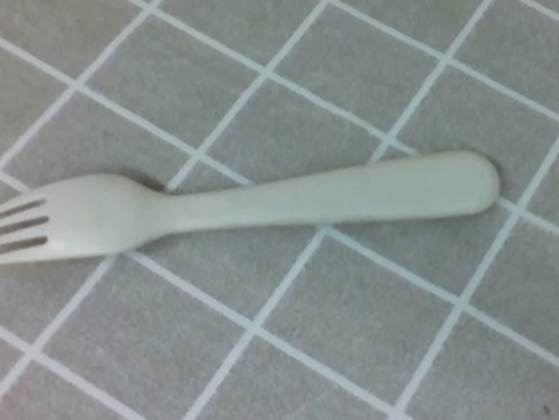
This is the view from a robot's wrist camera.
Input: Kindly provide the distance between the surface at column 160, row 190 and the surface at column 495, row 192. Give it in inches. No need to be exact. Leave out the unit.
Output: 4
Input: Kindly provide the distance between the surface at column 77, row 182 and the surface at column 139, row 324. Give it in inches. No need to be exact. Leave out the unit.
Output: 2
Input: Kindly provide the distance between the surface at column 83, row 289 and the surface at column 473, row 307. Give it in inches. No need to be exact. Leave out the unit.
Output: 4
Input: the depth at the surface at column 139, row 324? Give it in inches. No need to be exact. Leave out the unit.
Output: 11
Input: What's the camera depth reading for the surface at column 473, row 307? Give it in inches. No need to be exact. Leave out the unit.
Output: 11
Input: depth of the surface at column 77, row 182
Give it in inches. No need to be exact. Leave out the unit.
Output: 11
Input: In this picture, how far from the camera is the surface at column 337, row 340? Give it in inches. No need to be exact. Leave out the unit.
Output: 11
